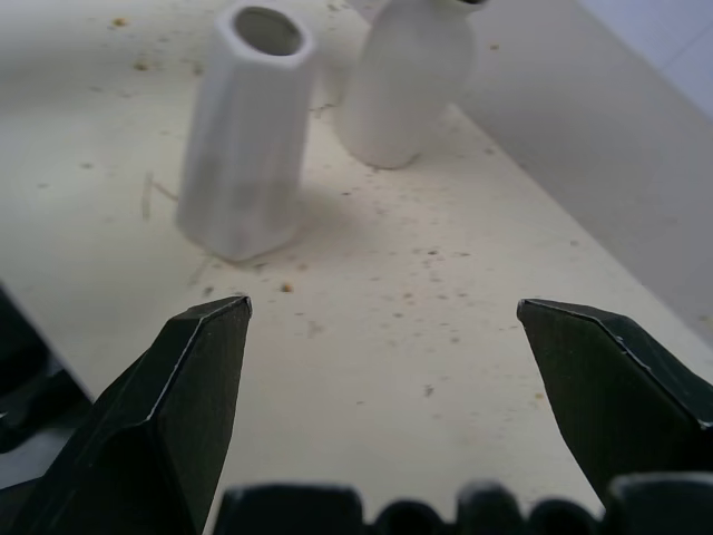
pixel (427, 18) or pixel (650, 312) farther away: pixel (650, 312)
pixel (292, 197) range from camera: 256 mm
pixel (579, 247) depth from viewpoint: 416 mm
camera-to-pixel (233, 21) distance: 177 mm
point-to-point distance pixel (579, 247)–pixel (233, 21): 366 mm
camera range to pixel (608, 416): 74 mm
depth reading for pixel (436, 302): 329 mm
